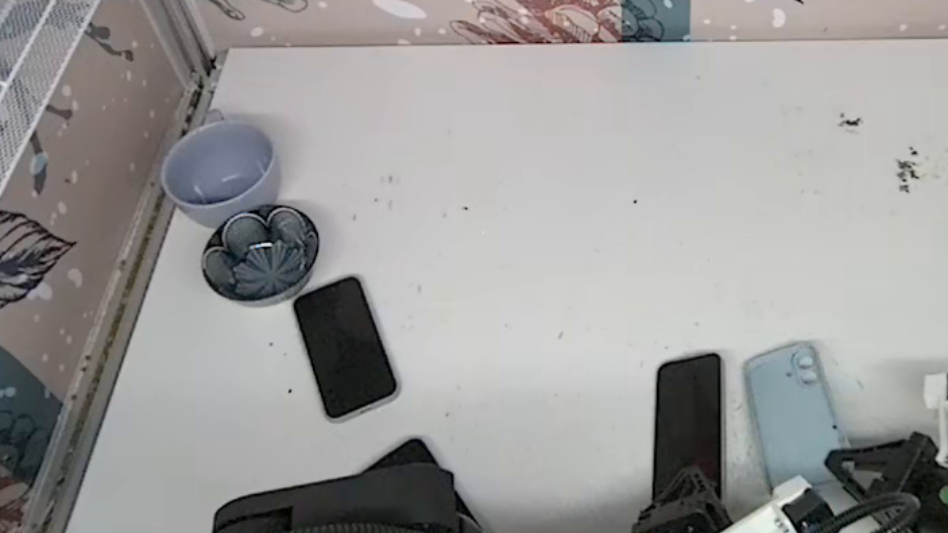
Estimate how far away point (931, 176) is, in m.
1.13
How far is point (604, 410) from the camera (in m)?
0.93
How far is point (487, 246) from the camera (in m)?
1.06
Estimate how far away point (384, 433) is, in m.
0.93
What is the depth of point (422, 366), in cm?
96.9
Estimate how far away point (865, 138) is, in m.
1.17
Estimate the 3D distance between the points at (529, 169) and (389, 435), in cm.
34.0
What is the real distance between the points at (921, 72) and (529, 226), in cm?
53.3
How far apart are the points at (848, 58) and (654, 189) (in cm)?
31.9
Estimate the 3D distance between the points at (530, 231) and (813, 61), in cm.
43.0
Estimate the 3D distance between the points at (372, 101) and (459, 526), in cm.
80.9
